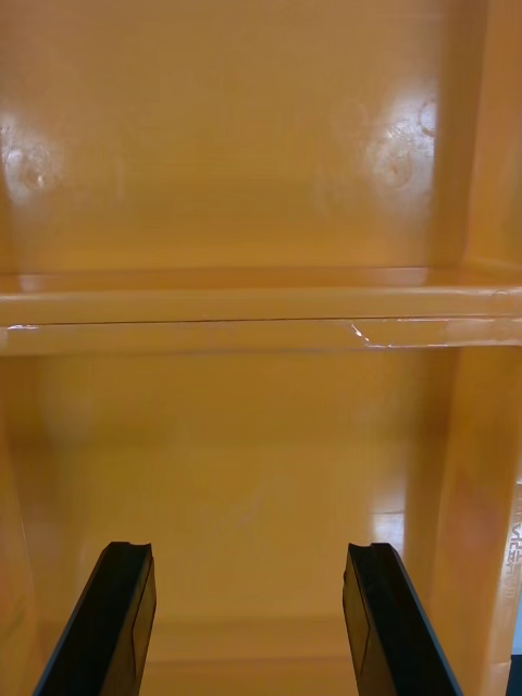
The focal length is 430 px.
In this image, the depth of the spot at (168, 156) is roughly 0.246 m.
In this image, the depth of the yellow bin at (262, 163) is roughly 0.248 m.
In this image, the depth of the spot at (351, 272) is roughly 0.247 m.
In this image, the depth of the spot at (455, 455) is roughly 0.289 m.
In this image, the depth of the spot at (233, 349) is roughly 0.209 m.
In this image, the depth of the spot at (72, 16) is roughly 0.228 m.
